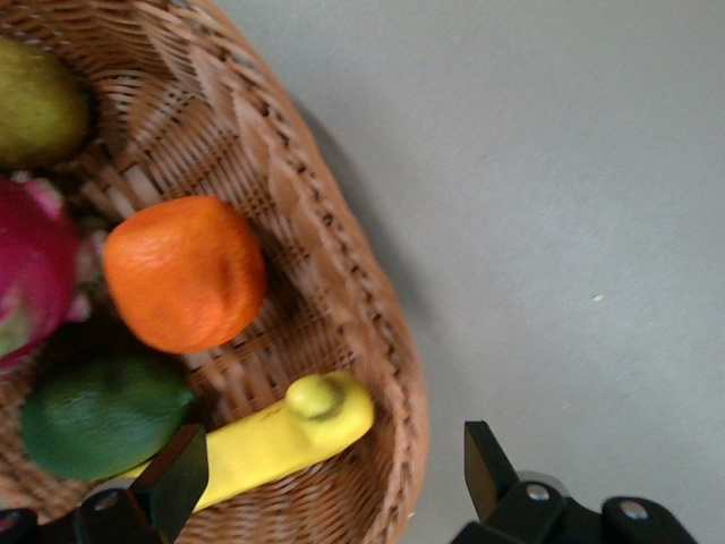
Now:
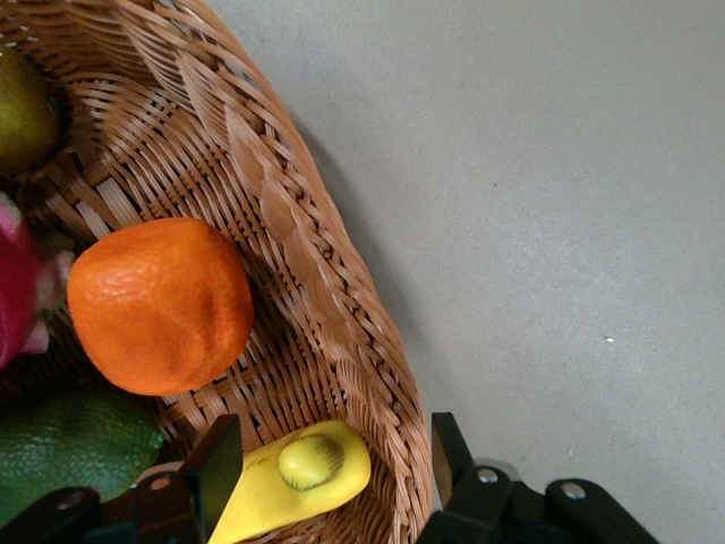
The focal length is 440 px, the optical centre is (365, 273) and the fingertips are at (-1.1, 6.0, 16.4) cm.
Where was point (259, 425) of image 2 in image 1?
[275, 386]
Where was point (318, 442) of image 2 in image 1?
[321, 379]
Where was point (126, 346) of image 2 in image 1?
[155, 305]
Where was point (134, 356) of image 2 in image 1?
[162, 314]
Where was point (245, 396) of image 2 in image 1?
[261, 359]
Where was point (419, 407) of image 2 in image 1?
[413, 355]
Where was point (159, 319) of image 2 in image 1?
[182, 281]
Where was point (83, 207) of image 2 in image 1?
[112, 192]
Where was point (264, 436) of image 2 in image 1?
[279, 395]
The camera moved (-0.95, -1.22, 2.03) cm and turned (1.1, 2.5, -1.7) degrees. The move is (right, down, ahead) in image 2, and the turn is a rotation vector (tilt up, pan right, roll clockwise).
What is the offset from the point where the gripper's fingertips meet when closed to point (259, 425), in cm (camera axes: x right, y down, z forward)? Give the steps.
In image 1: (275, 386)
Lens distortion: small
Without the rotation = (275, 386) rotated by (-1.1, -2.5, 1.7) degrees = (251, 393)
Shift in y = 393 - 425 = -32 px
Pixels from centre = 393 - 273 = 120 px
Depth = (focal length * move down - pixels from centre * move ahead) / shift = (440 * (-1.22) - 120 * 2.03) / (-32) = (-536.8 - 243.6) / (-32) = -780.4 / (-32) = 24.4 cm
Right of the camera = (x - centre x) * depth / focal length = (259 - 365) * 24.4 / 440 = -5.9 cm
Down from the camera = (y - centre y) * depth / focal length = (425 - 273) * 24.4 / 440 = 8.4 cm
Offset = (right, down, depth) - fingertips = (-5.9, 8.4, 24.4) - (-1.1, 6.0, 16.4) = (-4.8, 2.4, 8.0) cm
Between the fingers? no
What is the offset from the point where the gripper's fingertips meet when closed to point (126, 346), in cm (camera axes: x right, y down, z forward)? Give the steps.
In image 1: (155, 305)
Lens distortion: small
Without the rotation = (155, 305) rotated by (-1.1, -2.5, 1.7) degrees = (130, 308)
Shift in y = 308 - 346 = -38 px
Pixels from centre = 308 - 273 = 35 px
Depth = (focal length * move down - pixels from centre * move ahead) / shift = (440 * (-1.22) - 35 * 2.03) / (-38) = (-536.8 - 71.05) / (-38) = -607.85 / (-38) = 16.0 cm
Right of the camera = (x - centre x) * depth / focal length = (126 - 365) * 16.0 / 440 = -8.7 cm
Down from the camera = (y - centre y) * depth / focal length = (346 - 273) * 16.0 / 440 = 2.7 cm
Offset = (right, down, depth) - fingertips = (-8.7, 2.7, 16.0) - (-1.1, 6.0, 16.4) = (-7.6, -3.3, -0.4) cm
Between the fingers? no
